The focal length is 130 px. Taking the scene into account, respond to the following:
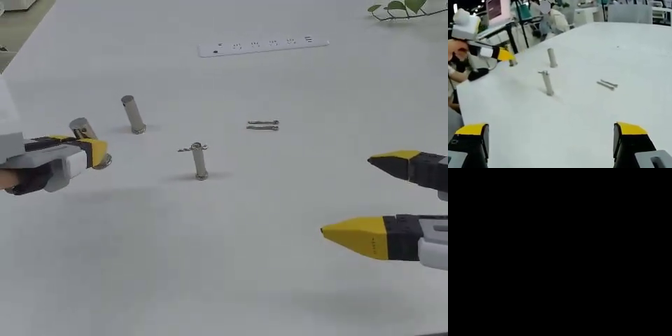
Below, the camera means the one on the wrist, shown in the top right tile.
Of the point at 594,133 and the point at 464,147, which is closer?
the point at 464,147

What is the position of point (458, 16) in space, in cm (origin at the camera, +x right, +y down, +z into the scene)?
(-23.1, -14.9, 20.7)

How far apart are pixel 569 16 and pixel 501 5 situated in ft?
9.189

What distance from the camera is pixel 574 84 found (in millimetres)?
345

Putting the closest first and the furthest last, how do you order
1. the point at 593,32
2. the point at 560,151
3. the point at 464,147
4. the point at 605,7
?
1. the point at 464,147
2. the point at 560,151
3. the point at 593,32
4. the point at 605,7

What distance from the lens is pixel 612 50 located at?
1.582ft

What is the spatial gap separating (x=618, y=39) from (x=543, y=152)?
1.952 ft

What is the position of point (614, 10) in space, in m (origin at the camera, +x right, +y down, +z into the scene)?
(0.503, -0.624, 0.957)

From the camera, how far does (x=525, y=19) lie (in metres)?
1.762

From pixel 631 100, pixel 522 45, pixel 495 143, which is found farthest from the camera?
pixel 522 45

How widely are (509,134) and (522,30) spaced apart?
1917mm

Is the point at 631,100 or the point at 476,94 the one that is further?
the point at 476,94

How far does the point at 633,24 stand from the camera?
0.810 metres

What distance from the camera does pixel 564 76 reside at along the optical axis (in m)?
0.390

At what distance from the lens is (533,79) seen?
16.10 inches

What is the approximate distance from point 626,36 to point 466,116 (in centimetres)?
75.2

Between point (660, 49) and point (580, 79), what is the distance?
0.371m

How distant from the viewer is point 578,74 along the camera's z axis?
0.384m

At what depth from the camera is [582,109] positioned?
0.266 meters

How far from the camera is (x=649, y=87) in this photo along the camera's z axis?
26.3cm

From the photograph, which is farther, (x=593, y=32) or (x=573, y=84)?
(x=593, y=32)

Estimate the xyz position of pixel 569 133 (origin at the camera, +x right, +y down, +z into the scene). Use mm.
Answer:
(17, 87, 221)
